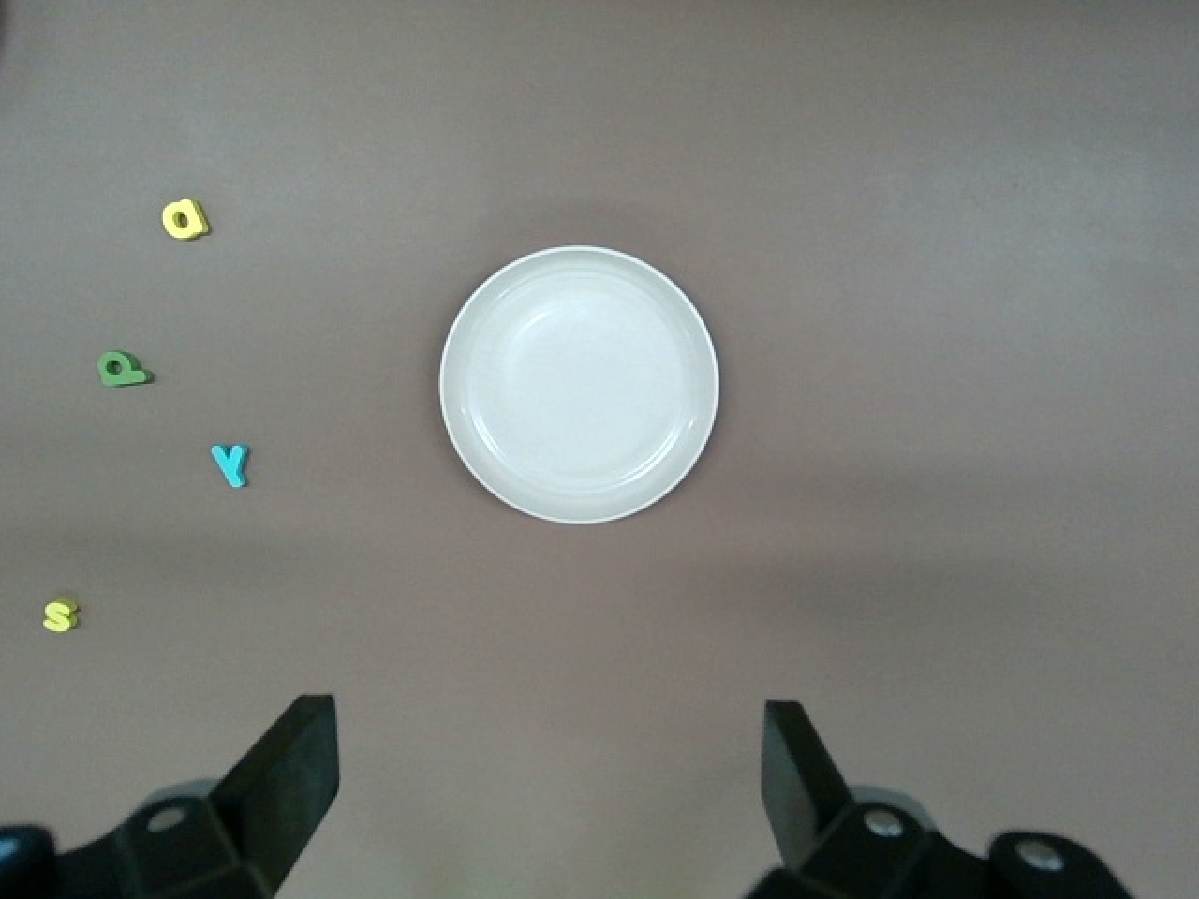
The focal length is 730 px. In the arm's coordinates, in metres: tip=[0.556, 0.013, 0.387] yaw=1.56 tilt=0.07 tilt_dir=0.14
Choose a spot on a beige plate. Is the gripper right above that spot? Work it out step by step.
Beige plate: at (579, 386)
Where the gripper would land: (579, 440)
Offset right in the picture ≈ 0.002 m
Offset up in the picture ≈ 0.039 m
Picture right, in the arm's axes = (cos(yaw), sin(yaw)) = (cos(1.56), sin(1.56)) = (0.011, 1.000)
Picture up, in the arm's axes = (-sin(yaw), cos(yaw)) = (-1.000, 0.011)
Move = offset right × picture right + offset up × picture up = 0.002 × (0.011, 1.000) + 0.039 × (-1.000, 0.011) = (-0.039, 0.002) m
New position = tip + move = (0.556, 0.013) + (-0.039, 0.002) = (0.517, 0.015) m
Length of the move = √((-0.039)² + 0.002²) = 0.039 m
Lined up (within 0.02 m)? 0.039 ≥ 0.02, so no
